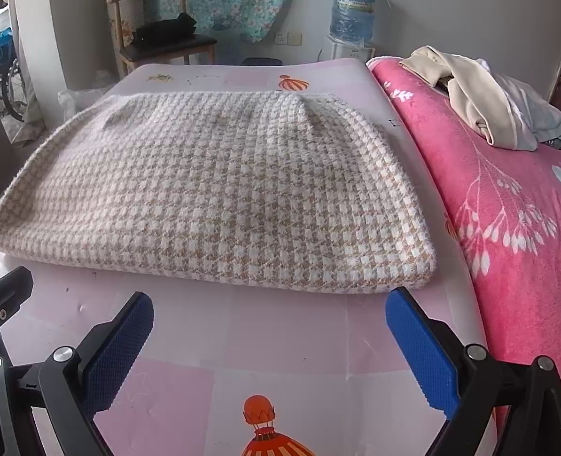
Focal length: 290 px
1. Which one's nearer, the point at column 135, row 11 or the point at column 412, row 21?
the point at column 135, row 11
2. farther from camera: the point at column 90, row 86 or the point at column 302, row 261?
the point at column 90, row 86
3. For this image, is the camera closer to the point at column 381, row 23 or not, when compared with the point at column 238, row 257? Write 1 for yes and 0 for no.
0
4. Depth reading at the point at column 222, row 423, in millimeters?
167 mm
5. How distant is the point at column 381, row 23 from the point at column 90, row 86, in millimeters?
1853 mm
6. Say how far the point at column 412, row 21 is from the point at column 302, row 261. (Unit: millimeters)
2003 mm
